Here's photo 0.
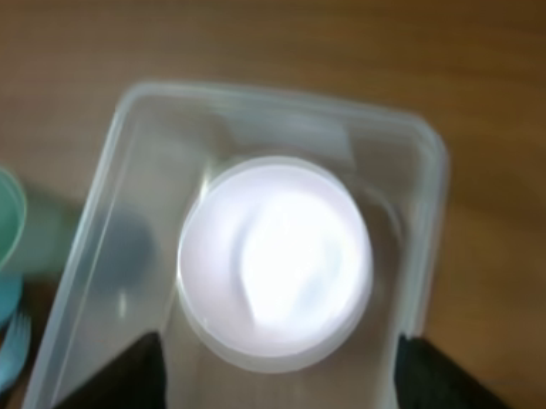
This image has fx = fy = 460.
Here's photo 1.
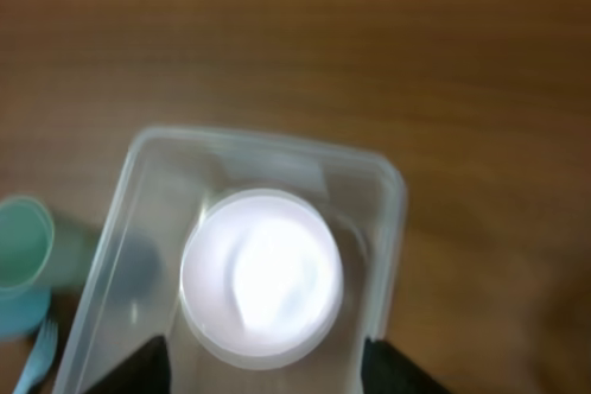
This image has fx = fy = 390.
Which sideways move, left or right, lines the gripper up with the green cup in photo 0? left
